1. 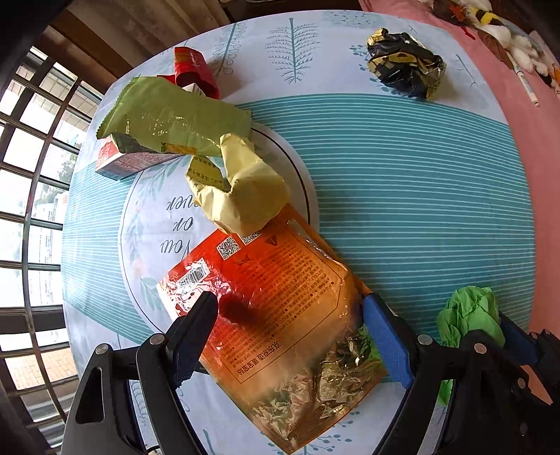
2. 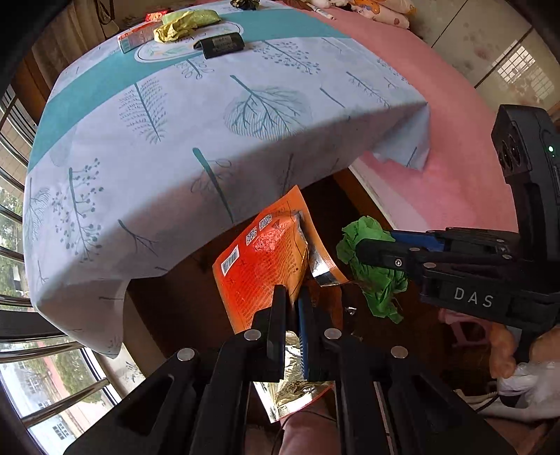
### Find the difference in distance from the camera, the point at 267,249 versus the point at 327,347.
approx. 5.6 centimetres

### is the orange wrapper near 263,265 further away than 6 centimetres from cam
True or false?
true

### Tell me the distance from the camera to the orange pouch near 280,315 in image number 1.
approx. 11.2 centimetres

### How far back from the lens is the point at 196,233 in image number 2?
approx. 24.4 centimetres

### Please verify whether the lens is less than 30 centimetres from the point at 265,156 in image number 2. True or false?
true

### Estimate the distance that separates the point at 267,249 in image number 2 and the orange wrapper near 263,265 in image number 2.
approx. 1.0 centimetres

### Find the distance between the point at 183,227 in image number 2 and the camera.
approx. 20.5 centimetres

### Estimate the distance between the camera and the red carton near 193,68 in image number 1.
approx. 12.6 centimetres

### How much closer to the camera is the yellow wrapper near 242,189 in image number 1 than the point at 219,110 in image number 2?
8.3 centimetres

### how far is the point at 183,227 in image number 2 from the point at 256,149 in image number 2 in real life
approx. 10.9 centimetres

